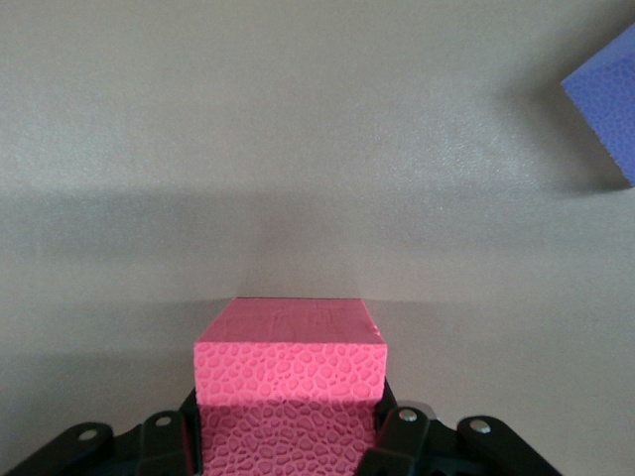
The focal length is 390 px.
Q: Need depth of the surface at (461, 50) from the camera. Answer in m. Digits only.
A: 0.165
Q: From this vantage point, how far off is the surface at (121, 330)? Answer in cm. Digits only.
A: 18.2
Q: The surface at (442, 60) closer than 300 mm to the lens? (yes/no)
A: yes
